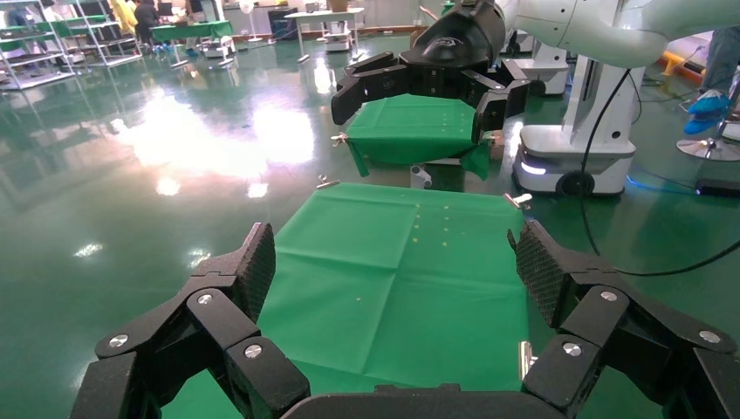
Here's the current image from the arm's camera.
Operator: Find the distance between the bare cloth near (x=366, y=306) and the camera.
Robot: 0.73 m
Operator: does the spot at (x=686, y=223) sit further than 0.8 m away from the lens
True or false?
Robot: True
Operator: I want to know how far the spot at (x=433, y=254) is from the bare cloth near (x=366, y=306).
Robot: 0.21 m
